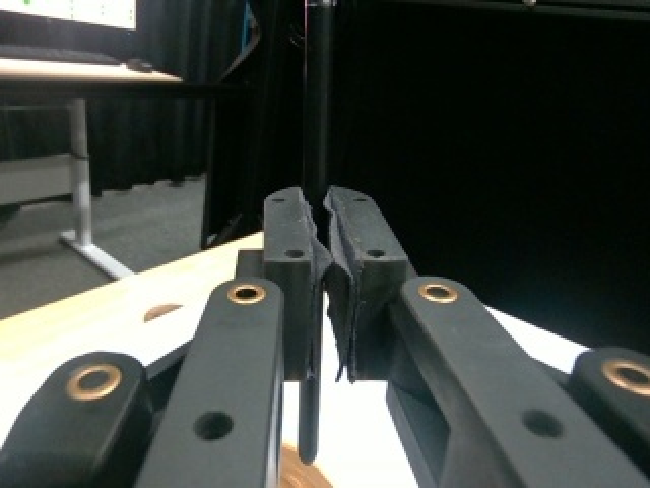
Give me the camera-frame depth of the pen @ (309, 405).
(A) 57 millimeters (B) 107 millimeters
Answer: (B)
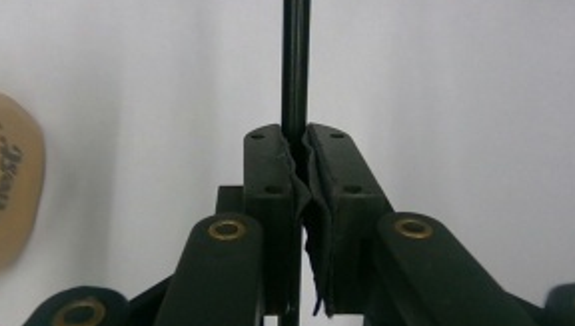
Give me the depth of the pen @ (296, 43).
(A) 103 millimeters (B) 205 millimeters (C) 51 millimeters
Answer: (A)
